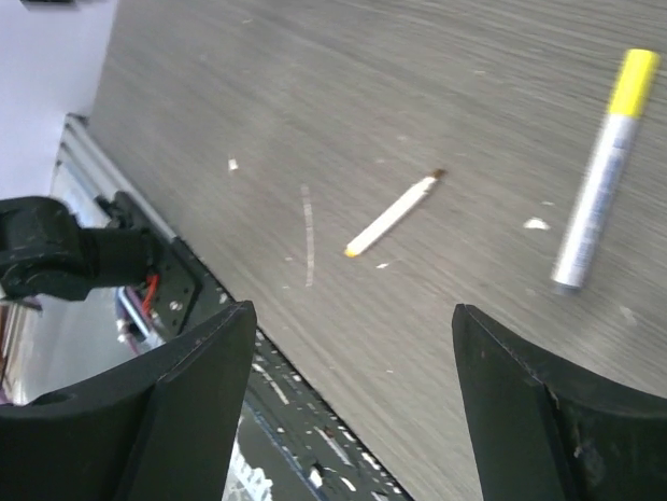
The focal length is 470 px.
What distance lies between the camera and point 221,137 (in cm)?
44.2

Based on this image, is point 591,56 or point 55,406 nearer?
point 55,406

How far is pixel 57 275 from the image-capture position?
1.362ft

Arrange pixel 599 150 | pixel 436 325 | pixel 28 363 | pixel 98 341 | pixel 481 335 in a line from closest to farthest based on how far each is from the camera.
pixel 481 335
pixel 599 150
pixel 436 325
pixel 98 341
pixel 28 363

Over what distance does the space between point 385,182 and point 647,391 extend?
0.630ft

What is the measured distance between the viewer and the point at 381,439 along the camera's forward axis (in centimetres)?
31.6

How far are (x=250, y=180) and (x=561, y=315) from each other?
27.7cm

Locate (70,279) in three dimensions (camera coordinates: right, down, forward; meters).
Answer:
(-0.234, 0.026, 0.426)

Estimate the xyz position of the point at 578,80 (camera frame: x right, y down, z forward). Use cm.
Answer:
(12.7, -8.8, 23.5)

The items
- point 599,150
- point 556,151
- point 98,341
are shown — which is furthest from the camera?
point 98,341

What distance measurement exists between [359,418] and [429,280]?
0.377 feet

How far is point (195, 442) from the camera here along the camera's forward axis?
9.9 cm

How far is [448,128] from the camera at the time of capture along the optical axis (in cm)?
28.5

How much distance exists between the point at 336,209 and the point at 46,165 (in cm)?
56.7

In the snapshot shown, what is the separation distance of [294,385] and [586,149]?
267 mm

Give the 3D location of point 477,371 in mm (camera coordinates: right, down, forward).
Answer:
(37, 31, 118)

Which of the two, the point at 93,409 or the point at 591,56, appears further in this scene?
the point at 591,56

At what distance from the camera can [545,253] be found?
0.24m

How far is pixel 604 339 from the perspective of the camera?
0.23 meters

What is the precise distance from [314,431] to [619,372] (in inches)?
8.76

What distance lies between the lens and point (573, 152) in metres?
0.24

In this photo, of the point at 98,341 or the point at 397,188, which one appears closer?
the point at 397,188

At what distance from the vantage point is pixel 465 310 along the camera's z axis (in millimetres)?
135
